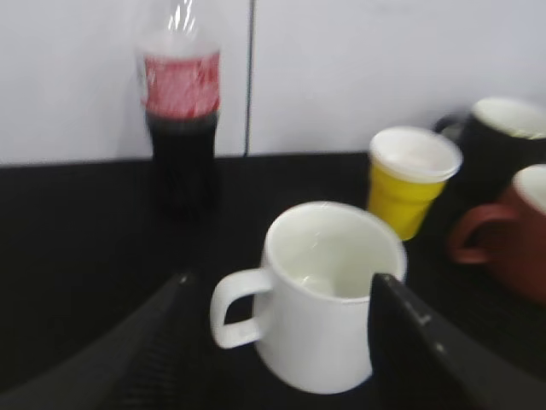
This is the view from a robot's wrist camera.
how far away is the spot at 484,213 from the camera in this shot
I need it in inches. 12.3 in.
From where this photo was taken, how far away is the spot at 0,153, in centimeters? 40.8 cm.
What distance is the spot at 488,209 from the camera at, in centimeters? 31.6 cm.
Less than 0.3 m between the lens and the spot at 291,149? Nope.
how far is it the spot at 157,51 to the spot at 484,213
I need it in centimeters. 26.3 cm.
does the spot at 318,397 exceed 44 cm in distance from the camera Nope.
